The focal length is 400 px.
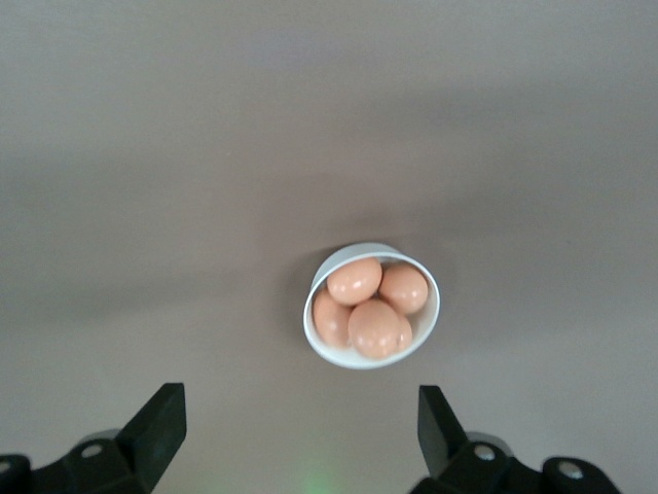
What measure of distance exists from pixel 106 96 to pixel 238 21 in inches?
4.26

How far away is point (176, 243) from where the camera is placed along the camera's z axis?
1.103ft

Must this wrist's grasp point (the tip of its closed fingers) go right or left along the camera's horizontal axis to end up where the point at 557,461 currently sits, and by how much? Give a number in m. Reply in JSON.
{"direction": "right", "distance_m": 0.068}

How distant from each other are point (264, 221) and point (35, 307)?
0.707 feet

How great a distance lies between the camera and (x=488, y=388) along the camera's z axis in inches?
18.17

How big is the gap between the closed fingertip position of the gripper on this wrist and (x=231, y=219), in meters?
0.203

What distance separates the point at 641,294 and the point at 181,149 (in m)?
0.489

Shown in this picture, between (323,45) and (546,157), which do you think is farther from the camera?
(546,157)

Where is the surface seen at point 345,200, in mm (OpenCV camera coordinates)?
(12, -41, 339)

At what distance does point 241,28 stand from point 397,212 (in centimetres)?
18.7

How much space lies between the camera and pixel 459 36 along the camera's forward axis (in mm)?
295

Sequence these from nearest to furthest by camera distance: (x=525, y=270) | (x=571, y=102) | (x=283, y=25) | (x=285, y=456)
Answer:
(x=283, y=25) → (x=571, y=102) → (x=525, y=270) → (x=285, y=456)

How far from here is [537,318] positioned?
16.75 inches

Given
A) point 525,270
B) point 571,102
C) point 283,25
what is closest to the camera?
point 283,25

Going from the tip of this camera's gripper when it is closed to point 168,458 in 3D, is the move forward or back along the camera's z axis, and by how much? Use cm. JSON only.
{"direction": "back", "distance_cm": 3.0}

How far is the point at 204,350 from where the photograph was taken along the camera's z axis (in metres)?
0.388

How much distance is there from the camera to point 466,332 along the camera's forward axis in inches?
16.57

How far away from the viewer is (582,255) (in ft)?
1.304

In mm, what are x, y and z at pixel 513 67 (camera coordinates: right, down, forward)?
(143, -142, 310)

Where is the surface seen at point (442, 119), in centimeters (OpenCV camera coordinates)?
(9.0, -10.4, 32.1)

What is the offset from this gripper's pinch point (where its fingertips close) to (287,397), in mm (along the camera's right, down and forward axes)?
(-37, 101, 265)

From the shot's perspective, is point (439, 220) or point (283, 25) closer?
point (283, 25)

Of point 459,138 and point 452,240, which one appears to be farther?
point 452,240

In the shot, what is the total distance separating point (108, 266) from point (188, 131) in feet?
0.451

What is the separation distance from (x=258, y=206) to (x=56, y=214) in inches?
6.27

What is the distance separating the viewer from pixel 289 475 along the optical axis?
1.582 feet

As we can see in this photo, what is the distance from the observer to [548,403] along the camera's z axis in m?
0.487
